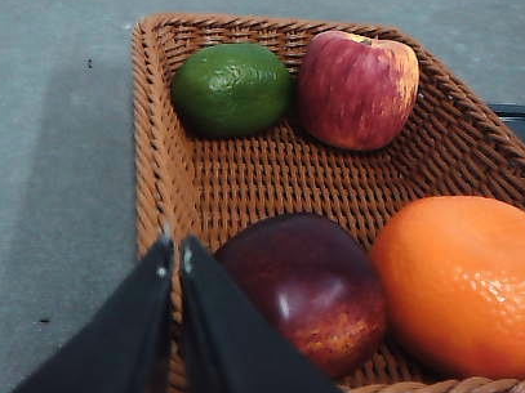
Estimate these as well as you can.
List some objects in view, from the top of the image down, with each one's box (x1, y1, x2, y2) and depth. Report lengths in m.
red apple: [297, 31, 419, 151]; 0.335 m
red apple: [215, 214, 386, 378]; 0.197 m

